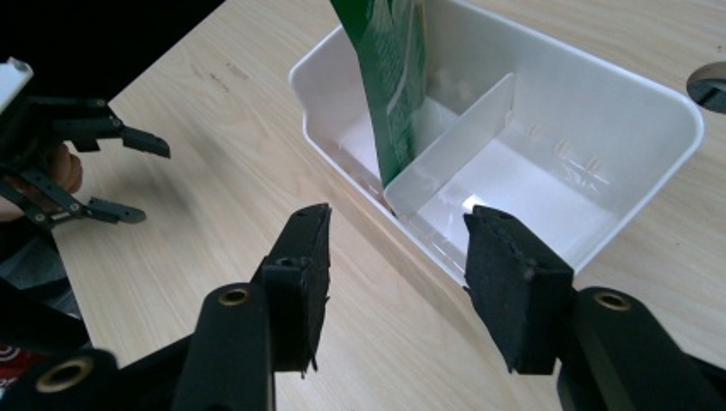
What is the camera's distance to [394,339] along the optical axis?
0.267m

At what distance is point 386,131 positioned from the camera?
8.21 inches

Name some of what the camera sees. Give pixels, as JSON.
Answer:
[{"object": "clear divider", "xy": [454, 149]}]

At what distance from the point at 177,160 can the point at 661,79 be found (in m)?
0.463

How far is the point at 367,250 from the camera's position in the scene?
0.990 ft

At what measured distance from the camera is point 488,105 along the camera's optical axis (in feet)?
0.880

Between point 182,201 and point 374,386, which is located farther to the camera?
point 182,201

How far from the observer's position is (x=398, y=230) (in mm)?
301

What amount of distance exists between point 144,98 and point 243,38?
155 millimetres

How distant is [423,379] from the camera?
251 millimetres

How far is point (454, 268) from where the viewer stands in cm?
27.2

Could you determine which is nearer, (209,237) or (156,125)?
(209,237)

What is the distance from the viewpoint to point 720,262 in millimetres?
228

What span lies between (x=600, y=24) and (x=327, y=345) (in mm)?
356

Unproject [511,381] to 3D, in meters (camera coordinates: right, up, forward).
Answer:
(0.095, -0.112, 0.236)

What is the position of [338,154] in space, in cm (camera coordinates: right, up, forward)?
(-2.2, 4.6, 34.6)

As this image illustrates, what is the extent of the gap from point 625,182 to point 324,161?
238 millimetres

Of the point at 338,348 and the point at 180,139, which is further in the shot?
the point at 180,139
